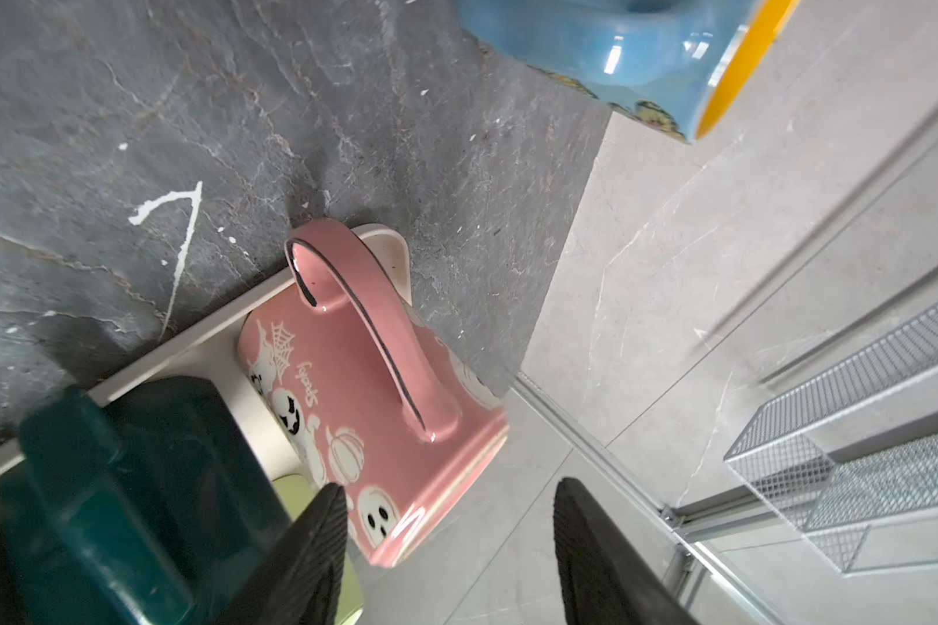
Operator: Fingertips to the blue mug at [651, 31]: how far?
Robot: Something like 132mm.
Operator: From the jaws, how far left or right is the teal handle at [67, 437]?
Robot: Approximately 113mm left.
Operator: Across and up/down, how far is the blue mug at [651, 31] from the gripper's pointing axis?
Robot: Shift 58mm right and 98mm up.
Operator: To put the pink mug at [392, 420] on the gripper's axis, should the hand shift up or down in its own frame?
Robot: Move down.
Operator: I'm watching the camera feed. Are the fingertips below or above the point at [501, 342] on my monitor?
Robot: In the photo, the fingertips are below the point at [501, 342].
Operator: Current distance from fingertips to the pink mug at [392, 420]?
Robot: About 64mm.
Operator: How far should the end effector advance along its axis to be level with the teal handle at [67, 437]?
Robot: About 24mm along the axis.
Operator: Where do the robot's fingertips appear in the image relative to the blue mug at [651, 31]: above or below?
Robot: The robot's fingertips appear below the blue mug at [651, 31] in the image.
